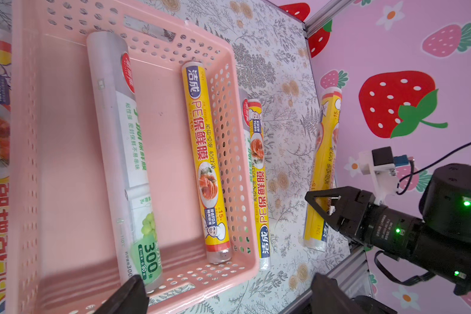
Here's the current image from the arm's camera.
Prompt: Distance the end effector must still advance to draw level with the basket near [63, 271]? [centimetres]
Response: 9.0

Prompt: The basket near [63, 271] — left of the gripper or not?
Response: yes

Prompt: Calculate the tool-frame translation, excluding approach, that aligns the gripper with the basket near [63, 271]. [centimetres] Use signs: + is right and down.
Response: -19.0, 11.3

